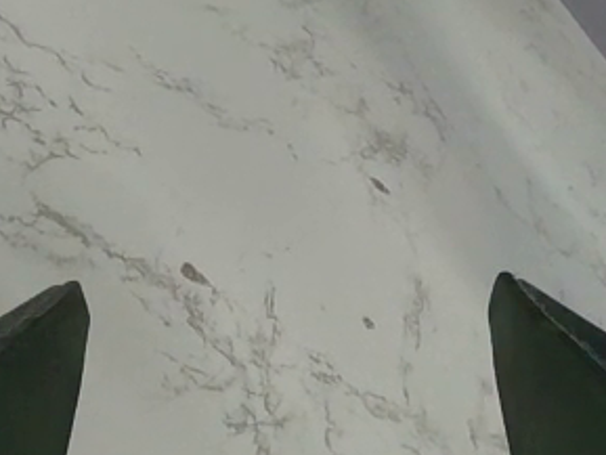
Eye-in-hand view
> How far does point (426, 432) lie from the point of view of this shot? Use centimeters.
40.3 cm
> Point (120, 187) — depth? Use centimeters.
36.3 cm
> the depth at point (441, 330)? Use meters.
0.433 m
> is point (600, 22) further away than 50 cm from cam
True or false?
True
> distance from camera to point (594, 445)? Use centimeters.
10.0 cm
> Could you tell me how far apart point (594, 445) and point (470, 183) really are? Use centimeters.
39.8 cm
